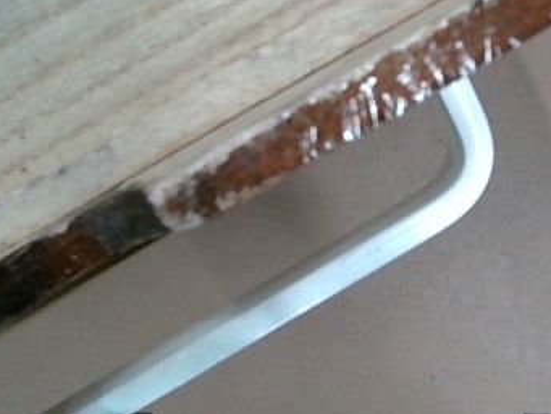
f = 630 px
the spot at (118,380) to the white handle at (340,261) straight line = 2 inches
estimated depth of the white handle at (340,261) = 6 inches
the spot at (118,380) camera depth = 6 inches
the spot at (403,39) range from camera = 4 inches
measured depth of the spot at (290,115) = 4 inches
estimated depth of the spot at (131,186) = 4 inches
